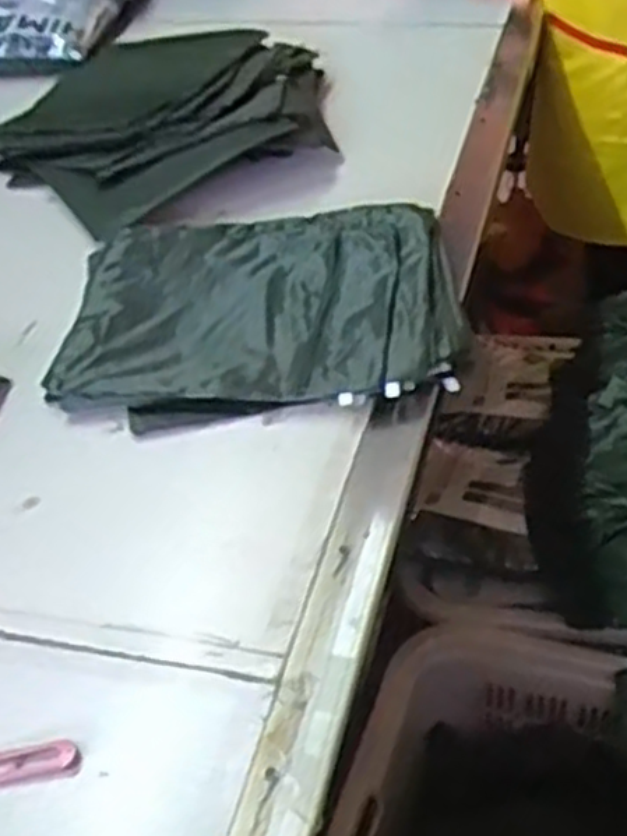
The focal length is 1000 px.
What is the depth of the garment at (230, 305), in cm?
99.8
